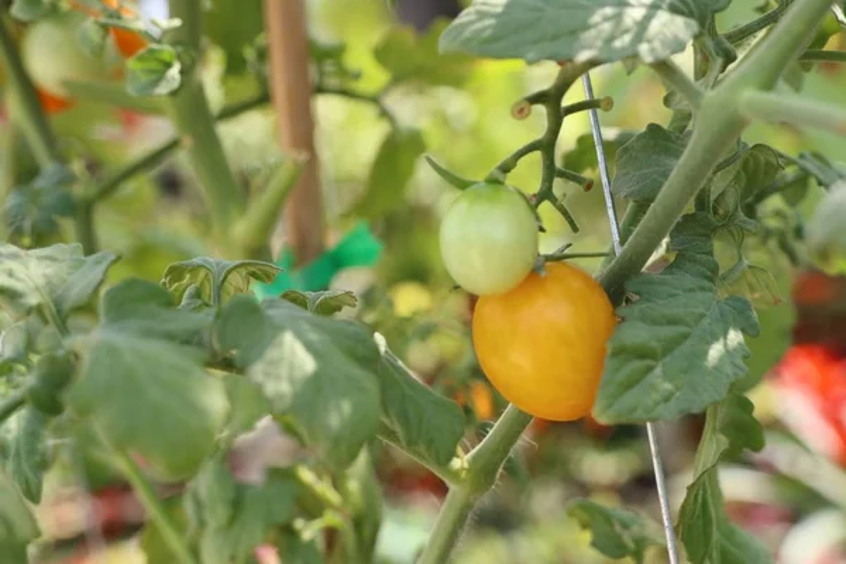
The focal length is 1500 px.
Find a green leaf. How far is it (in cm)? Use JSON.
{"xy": [676, 337], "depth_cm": 32.9}
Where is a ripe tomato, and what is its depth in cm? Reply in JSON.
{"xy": [546, 341], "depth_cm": 34.0}
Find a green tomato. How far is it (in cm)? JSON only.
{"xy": [489, 238], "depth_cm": 33.2}
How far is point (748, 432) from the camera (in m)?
0.397
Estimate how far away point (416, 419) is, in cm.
33.4
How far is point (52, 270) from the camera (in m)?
0.337
